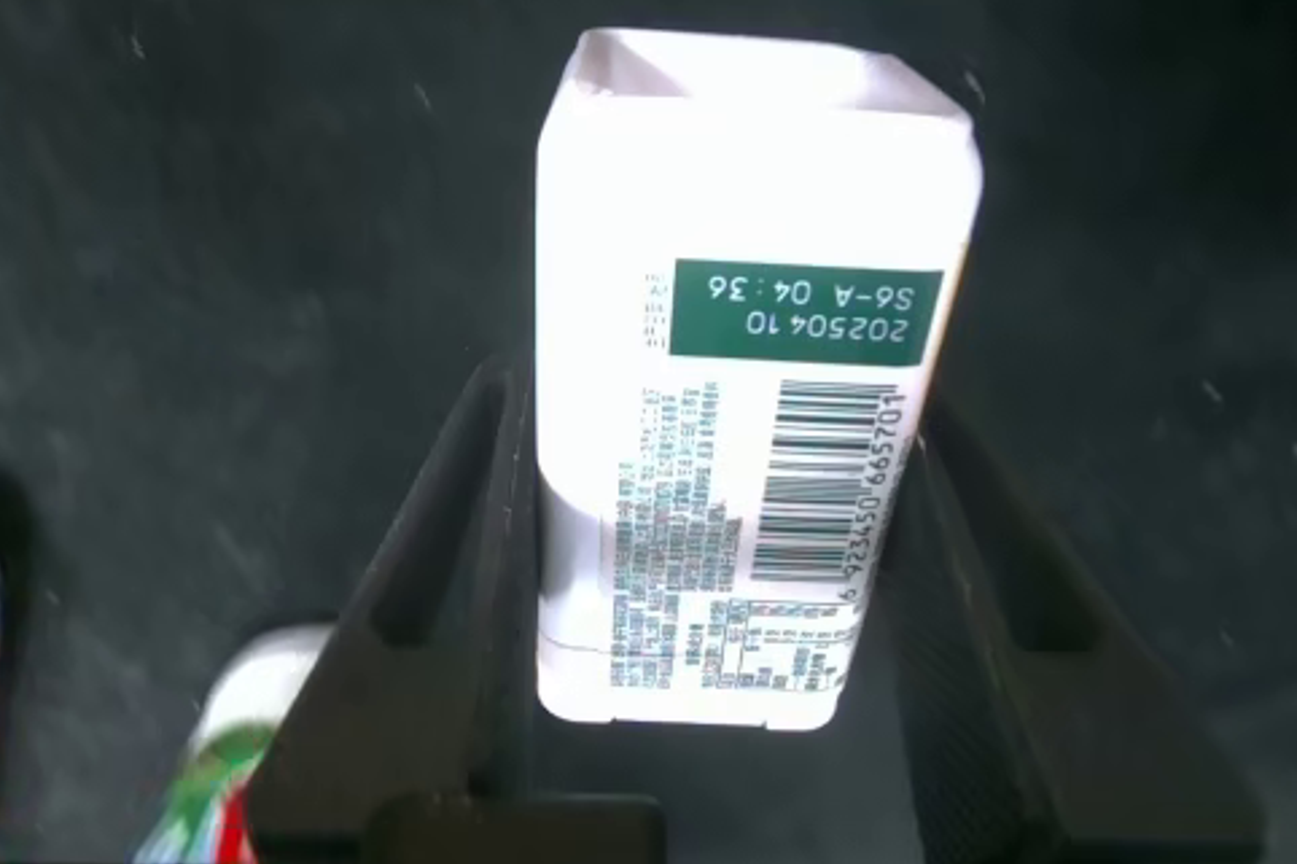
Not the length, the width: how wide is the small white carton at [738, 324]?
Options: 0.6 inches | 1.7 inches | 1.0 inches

1.7 inches

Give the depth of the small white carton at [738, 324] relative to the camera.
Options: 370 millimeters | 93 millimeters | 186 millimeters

93 millimeters

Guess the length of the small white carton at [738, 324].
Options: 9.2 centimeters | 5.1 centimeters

9.2 centimeters

